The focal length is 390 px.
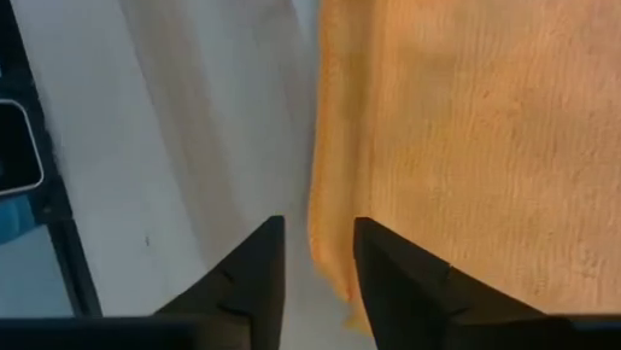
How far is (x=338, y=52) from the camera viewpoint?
13.9 cm

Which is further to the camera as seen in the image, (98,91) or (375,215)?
(98,91)

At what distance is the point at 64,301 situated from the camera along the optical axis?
0.20 metres

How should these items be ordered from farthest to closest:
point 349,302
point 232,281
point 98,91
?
point 98,91
point 349,302
point 232,281

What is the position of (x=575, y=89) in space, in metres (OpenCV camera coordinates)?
(0.081, -0.026, 0.122)

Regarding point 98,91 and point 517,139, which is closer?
point 517,139

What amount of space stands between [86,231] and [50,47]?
0.300ft

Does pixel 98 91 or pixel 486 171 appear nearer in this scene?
pixel 486 171

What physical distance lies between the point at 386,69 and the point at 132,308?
0.16 m

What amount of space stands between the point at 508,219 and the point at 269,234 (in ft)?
0.28

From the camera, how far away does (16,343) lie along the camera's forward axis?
33mm

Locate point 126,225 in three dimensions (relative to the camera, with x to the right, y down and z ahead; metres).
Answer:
(-0.088, 0.024, 0.183)

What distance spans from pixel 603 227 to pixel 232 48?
142 millimetres

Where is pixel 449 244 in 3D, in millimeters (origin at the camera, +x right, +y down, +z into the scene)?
(48, 24, 138)

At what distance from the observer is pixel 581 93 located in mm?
122

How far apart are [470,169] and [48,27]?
19.8 centimetres

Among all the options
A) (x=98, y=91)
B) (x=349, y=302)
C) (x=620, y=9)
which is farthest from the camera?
(x=98, y=91)

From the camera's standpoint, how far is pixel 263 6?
0.15 metres

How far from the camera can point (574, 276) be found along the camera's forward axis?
13.0 cm

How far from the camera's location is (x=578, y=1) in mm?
119

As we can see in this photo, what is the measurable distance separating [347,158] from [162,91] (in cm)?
8.7

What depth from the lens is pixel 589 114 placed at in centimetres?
12.2

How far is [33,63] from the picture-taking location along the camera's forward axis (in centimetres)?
18.6
